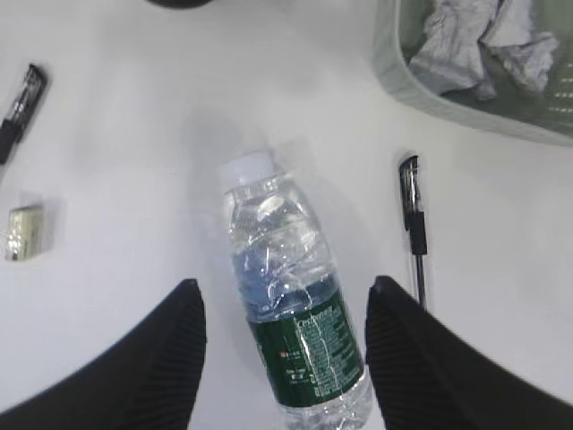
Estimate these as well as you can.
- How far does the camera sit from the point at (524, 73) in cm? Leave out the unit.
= 25.2
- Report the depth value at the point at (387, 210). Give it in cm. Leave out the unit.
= 30.3
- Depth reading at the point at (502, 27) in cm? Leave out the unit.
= 24.8
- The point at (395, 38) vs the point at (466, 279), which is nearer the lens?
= point at (395, 38)
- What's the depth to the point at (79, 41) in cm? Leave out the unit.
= 28.3
